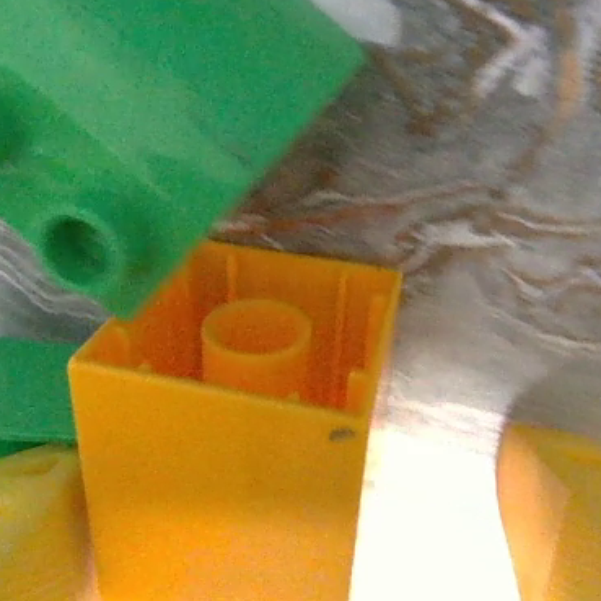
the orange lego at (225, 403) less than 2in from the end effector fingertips yep
